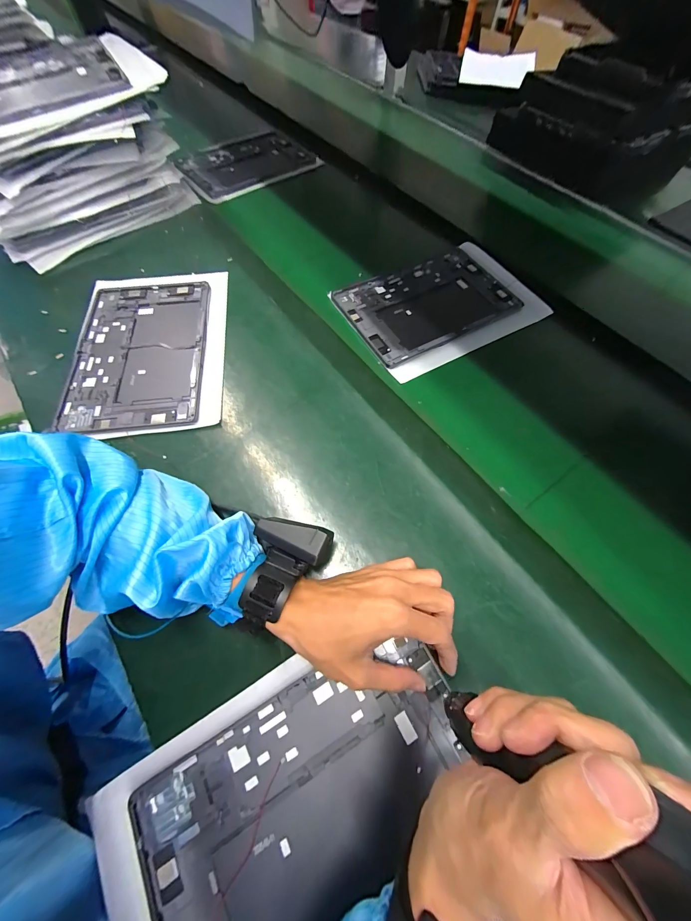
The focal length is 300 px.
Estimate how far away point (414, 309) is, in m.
0.460
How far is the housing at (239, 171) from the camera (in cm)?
64.1
